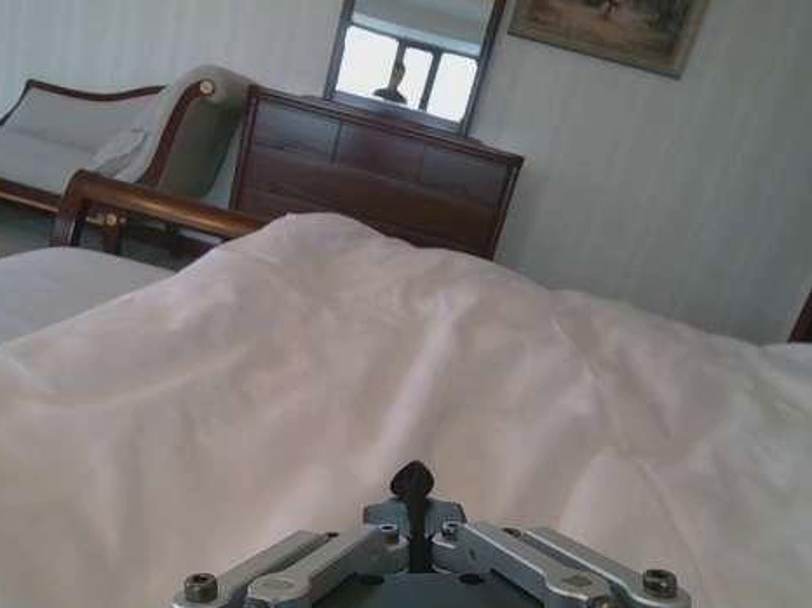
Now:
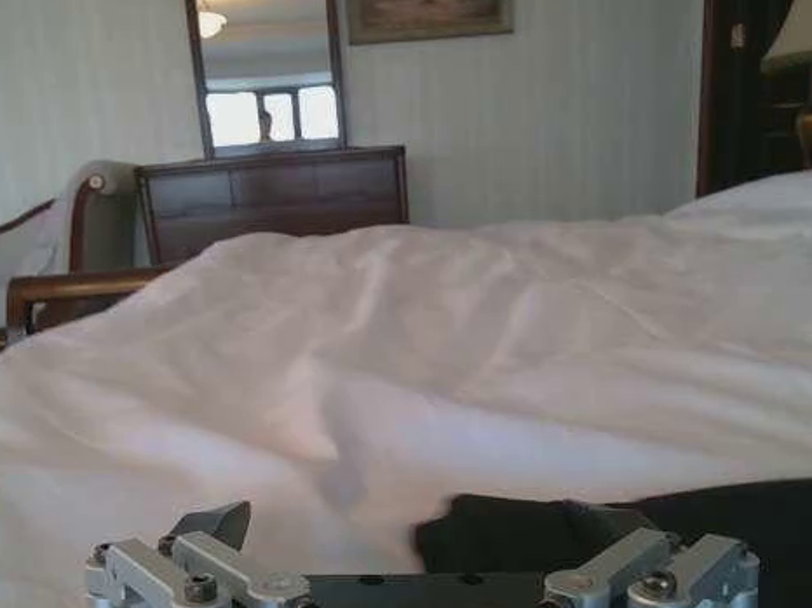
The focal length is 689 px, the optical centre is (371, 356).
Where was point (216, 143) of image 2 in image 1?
[340, 84]
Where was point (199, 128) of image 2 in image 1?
[328, 61]
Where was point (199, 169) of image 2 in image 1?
[312, 109]
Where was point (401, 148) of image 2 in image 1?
[520, 160]
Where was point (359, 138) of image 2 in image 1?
[483, 131]
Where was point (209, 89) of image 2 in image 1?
[355, 22]
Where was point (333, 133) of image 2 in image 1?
[459, 114]
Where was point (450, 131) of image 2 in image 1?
[575, 156]
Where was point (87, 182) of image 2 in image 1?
[198, 85]
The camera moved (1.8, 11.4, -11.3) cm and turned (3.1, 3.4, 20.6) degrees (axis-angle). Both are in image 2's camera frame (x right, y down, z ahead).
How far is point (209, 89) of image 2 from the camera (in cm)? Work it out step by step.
Match in image 1: (355, 22)
Lens distortion: small
Corrected for the turn = (355, 22) rotated by (-3.1, -3.4, -20.6) degrees = (207, 97)
Shift in y = 97 - 89 = 8 px, too small to triangulate
Estimated depth ≈ 329.0 cm
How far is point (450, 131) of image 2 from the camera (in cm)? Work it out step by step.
Match in image 1: (575, 156)
Lens distortion: small
Corrected for the turn = (575, 156) rotated by (-3.1, -3.4, -20.6) degrees = (455, 147)
Shift in y = 147 - 131 = 16 px
Pixels from centre = 147 - 356 = -209 px
Depth = (focal length * move down - pixels from centre * move ahead) / shift = (689 * 11.4 - (-209) * (-11.3)) / 16 = (7854.6 - 2361.7) / 16 = 5492.9 / 16 = 343.3 cm
